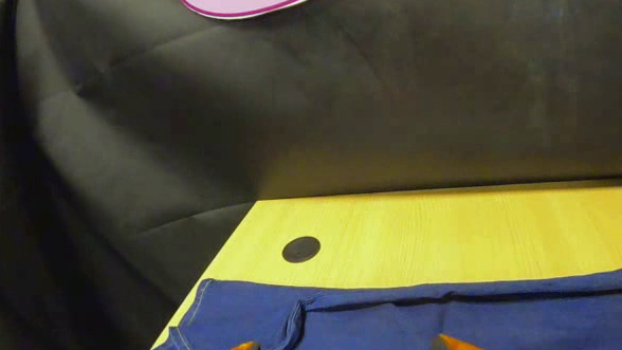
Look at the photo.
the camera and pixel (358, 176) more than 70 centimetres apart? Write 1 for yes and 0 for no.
0
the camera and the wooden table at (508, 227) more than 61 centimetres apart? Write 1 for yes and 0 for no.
0
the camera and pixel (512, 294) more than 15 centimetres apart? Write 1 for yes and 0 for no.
1
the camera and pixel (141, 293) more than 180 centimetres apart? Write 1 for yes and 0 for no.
0
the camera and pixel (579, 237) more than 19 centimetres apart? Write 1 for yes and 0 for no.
1
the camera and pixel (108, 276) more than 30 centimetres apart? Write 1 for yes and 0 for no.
1
